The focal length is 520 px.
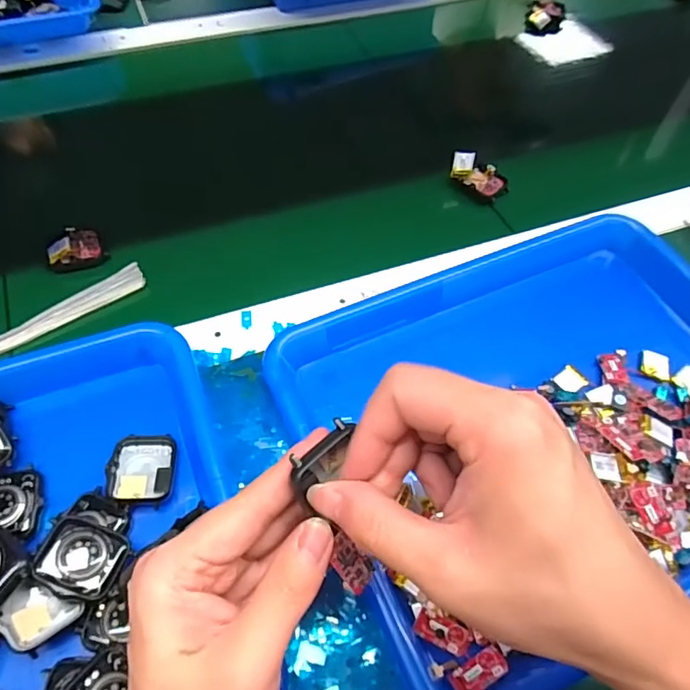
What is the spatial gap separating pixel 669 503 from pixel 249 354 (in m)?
0.28

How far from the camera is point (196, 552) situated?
194mm

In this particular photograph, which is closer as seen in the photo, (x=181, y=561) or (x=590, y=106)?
(x=181, y=561)

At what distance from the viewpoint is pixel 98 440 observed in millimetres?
334

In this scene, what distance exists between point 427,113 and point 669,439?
3.664ft

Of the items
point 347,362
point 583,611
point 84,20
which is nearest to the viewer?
point 583,611

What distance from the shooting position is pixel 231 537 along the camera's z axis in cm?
19.5

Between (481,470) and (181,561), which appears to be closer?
(481,470)

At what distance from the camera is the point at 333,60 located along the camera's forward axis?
2.391 feet

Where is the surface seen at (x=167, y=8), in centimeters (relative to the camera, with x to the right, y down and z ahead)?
(-22.0, -41.5, 64.5)

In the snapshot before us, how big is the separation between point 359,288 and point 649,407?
0.22 meters

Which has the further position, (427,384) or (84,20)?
(84,20)

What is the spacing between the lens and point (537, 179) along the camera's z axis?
4.067 ft

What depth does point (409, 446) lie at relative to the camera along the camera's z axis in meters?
0.20

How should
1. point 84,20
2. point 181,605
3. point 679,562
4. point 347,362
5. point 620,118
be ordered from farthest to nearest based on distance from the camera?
point 620,118, point 84,20, point 347,362, point 679,562, point 181,605

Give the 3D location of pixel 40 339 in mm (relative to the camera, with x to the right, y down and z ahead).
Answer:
(-222, -4, 376)

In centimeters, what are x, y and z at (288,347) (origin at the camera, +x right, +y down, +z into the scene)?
(-3.8, 0.2, 35.0)

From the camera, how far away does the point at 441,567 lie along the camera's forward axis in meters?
0.17

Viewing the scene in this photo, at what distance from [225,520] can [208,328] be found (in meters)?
0.21

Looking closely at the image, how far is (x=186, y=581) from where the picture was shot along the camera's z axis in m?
0.19

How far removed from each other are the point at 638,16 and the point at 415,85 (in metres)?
0.56

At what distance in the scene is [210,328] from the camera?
384 millimetres

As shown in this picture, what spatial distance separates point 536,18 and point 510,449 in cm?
67.4
